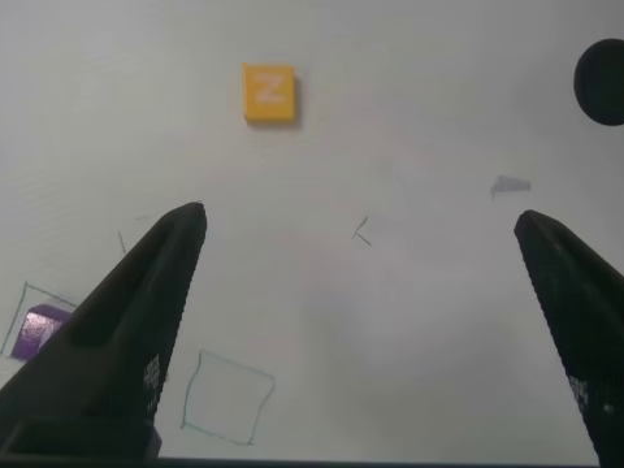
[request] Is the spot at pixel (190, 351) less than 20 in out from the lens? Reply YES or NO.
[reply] YES
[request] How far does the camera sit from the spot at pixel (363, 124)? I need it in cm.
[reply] Roughly 26.8 cm from the viewpoint.
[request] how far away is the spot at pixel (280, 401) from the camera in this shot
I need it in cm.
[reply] It's roughly 27.1 cm from the lens.
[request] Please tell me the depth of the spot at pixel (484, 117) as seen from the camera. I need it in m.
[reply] I'd say 0.276 m.
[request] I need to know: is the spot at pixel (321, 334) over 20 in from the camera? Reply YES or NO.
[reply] NO
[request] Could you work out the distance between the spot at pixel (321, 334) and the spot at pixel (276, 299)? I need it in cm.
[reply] Somewhere around 3.7 cm.
